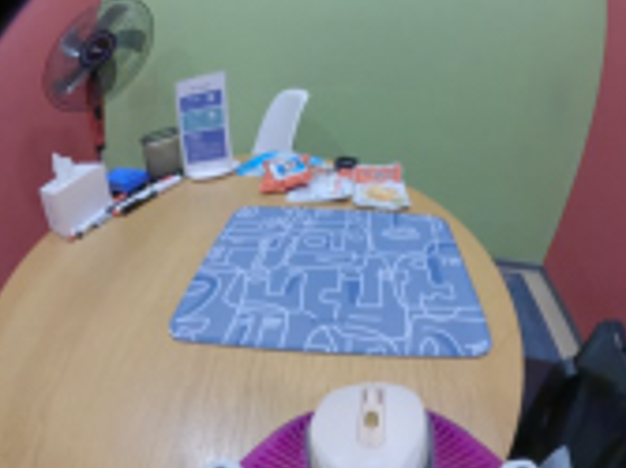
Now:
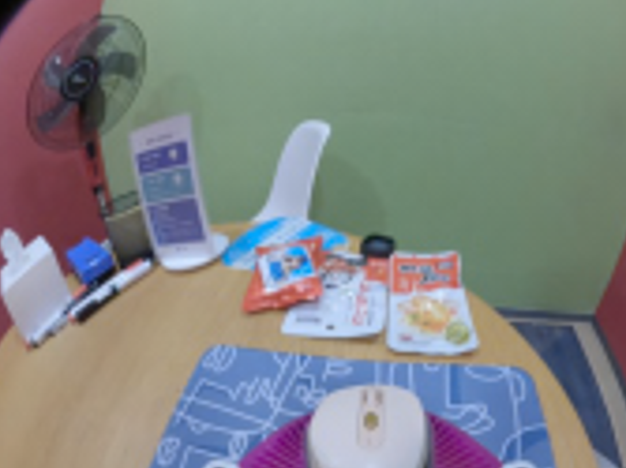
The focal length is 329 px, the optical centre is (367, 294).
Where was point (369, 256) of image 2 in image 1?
[340, 167]
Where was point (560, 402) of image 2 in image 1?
[466, 236]
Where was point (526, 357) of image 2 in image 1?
[443, 215]
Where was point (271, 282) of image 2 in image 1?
[279, 175]
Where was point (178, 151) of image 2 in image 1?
[214, 96]
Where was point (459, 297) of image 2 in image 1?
[399, 187]
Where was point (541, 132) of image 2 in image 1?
[487, 101]
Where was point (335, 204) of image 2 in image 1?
hidden
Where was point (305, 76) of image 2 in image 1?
[286, 53]
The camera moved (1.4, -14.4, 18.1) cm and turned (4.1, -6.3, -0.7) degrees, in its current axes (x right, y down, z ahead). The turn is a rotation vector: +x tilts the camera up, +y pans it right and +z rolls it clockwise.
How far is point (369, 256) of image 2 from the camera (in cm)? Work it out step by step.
Same point in image 1: (340, 167)
Lens distortion: too large to triangulate
Depth by eye: about 40.8 cm
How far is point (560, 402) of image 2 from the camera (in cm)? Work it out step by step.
Same point in image 1: (466, 236)
Lens distortion: too large to triangulate
Depth by eye: about 24.4 cm
